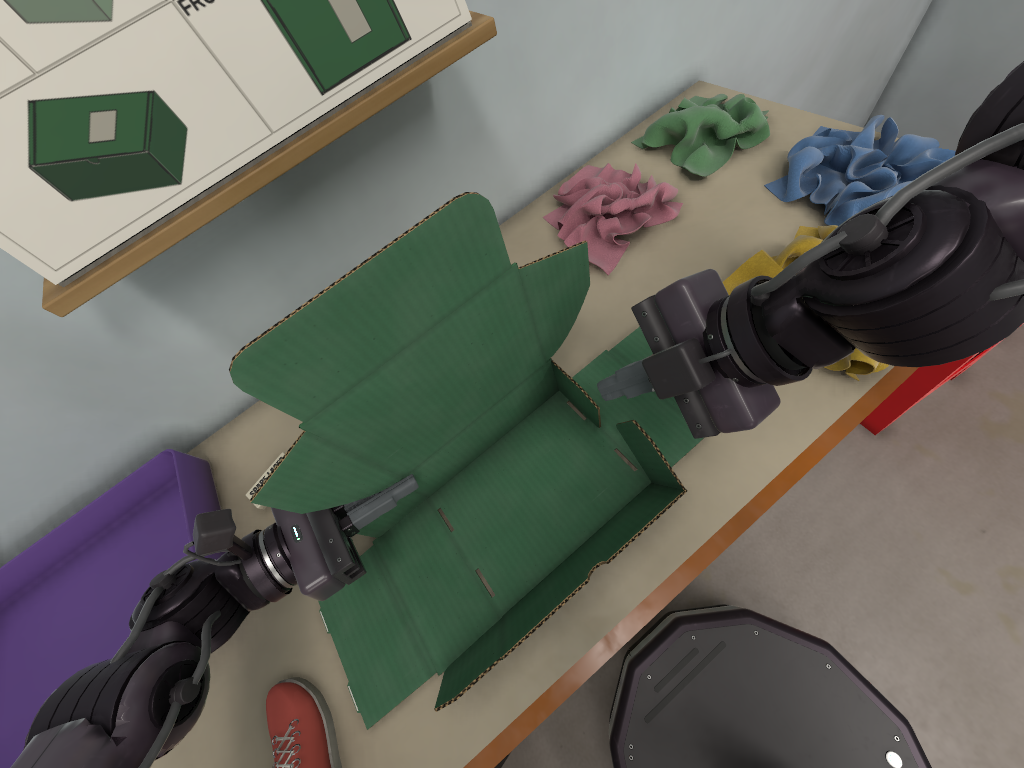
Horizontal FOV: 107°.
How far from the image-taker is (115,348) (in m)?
0.478

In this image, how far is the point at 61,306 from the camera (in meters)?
0.308

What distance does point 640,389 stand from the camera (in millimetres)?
327

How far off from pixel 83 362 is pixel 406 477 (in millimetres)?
435

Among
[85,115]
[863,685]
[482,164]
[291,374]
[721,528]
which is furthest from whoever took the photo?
[863,685]

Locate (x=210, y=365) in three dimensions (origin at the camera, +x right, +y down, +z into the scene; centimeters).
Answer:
(-44.6, -2.7, 56.2)

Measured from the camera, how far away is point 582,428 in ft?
1.577

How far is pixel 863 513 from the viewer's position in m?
0.996

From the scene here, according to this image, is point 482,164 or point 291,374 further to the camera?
point 482,164

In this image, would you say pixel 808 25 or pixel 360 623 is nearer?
pixel 360 623

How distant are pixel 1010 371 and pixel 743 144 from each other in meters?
1.149

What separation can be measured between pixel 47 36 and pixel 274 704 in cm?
58.7

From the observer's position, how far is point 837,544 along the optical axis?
3.210 feet

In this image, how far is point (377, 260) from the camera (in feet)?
0.746

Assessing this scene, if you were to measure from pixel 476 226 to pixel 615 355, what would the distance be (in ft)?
1.038

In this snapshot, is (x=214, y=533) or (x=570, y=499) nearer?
(x=214, y=533)

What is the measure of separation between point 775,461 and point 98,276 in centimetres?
65.8

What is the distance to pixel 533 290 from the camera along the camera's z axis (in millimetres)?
337

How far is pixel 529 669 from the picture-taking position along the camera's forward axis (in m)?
0.383

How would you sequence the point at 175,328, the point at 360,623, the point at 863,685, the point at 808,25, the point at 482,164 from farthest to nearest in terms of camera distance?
the point at 808,25 > the point at 863,685 > the point at 482,164 > the point at 175,328 > the point at 360,623

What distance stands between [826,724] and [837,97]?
1.613 m

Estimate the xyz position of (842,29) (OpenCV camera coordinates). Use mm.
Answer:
(826, -886, 950)

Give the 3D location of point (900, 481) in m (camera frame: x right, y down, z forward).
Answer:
(1.031, 0.259, 1.009)
